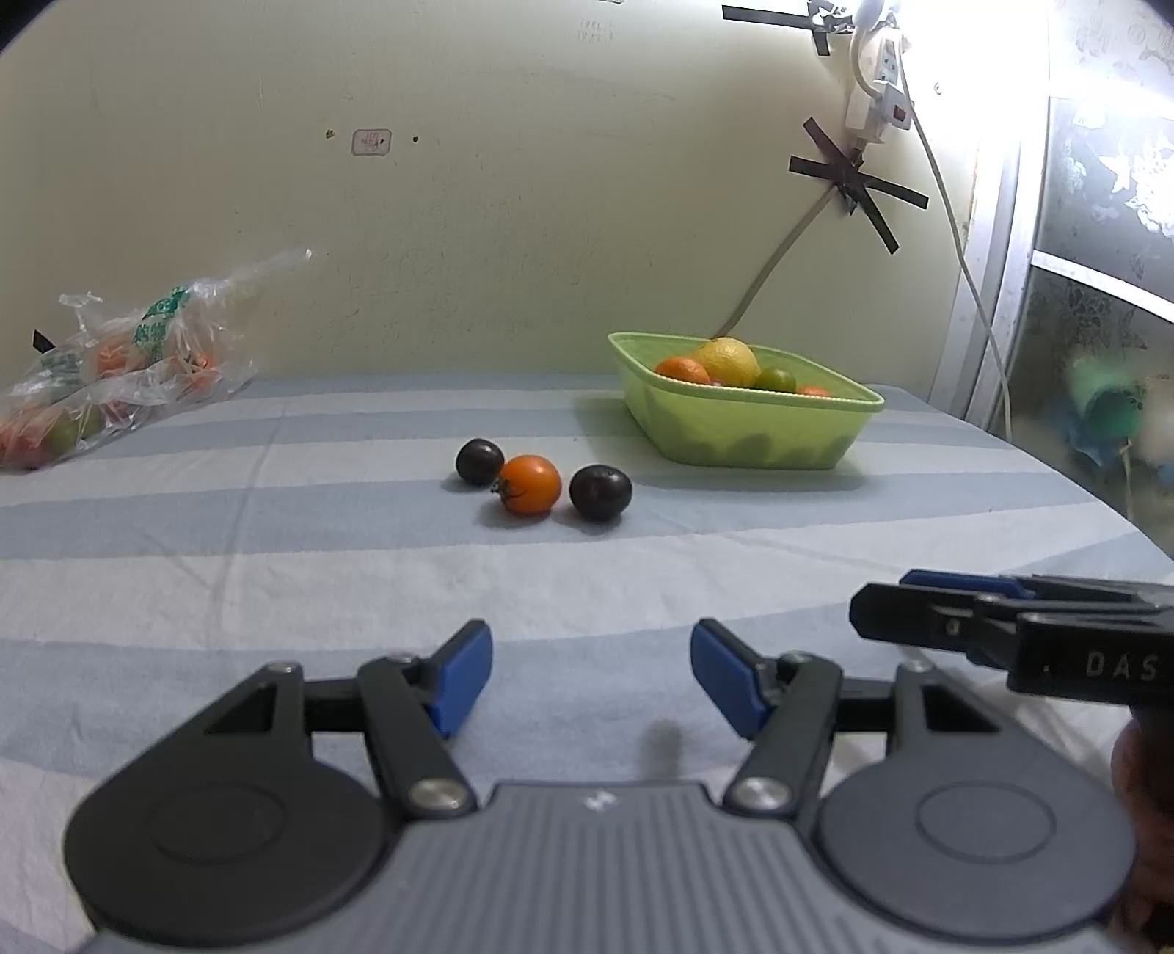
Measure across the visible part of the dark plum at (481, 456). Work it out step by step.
True size ≈ 2.5 cm
Edge pixels: (467, 485), (489, 441)
Apparent size = √((489 - 467)² + (485 - 441)²) = 49 px
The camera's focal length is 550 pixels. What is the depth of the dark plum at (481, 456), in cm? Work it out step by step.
Distance from the camera = focal length · true size / apparent size = 550 · 2.5 / 49 = 28.1 cm
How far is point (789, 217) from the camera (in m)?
0.506
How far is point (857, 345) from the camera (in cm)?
61.5
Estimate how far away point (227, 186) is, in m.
0.333
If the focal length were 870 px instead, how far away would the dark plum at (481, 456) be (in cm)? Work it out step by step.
Distance from the camera = focal length · true size / apparent size = 870 · 2.5 / 49 = 44.4 cm
